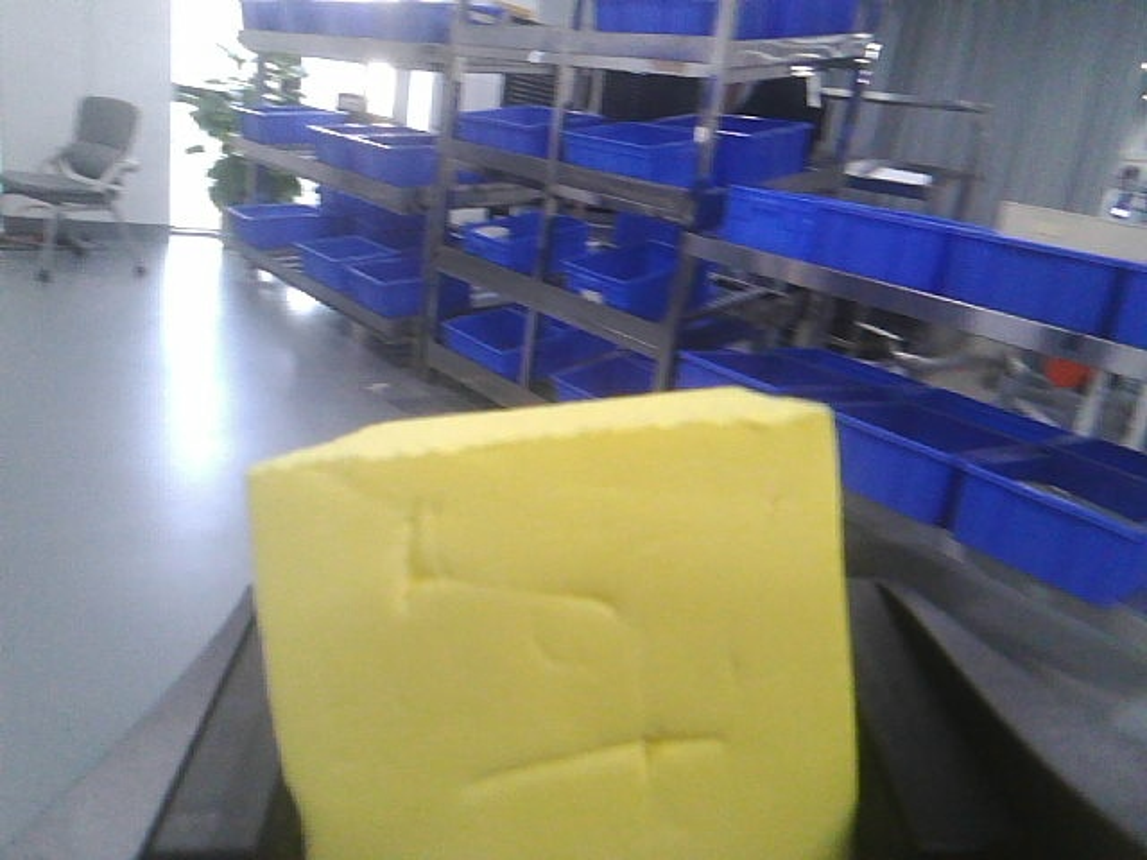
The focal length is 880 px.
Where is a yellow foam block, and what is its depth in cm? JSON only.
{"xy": [556, 610], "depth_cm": 7.8}
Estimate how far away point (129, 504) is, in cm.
232.9
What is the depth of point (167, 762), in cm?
7.9
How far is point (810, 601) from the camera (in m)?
0.08
